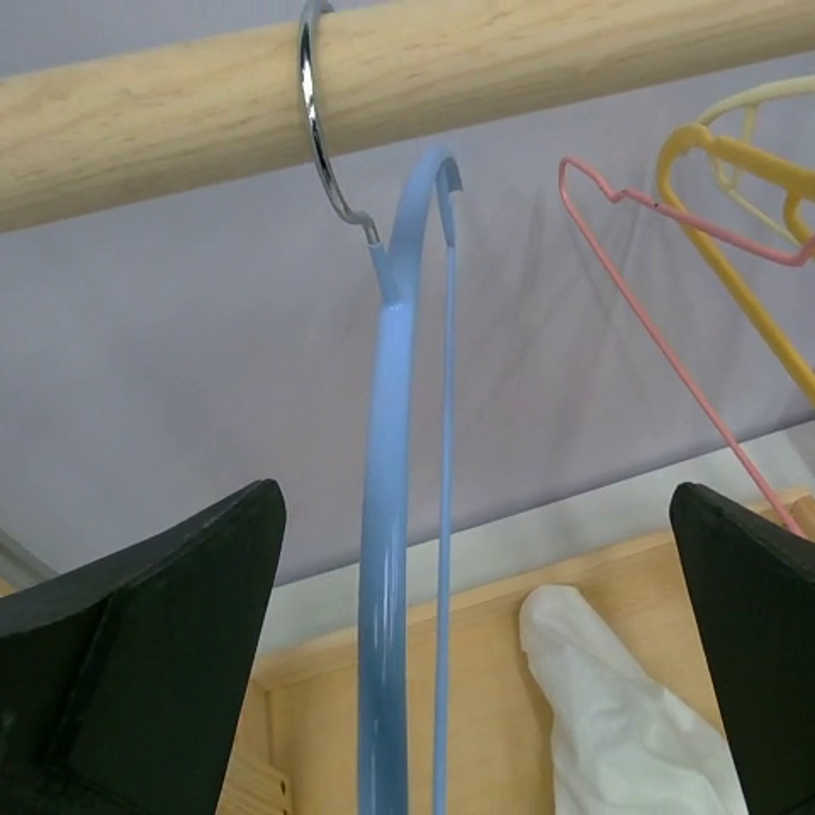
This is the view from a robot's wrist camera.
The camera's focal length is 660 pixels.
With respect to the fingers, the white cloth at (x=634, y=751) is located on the right.
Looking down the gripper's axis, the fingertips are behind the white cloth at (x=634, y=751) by 41 mm.
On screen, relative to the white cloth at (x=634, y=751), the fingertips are higher.
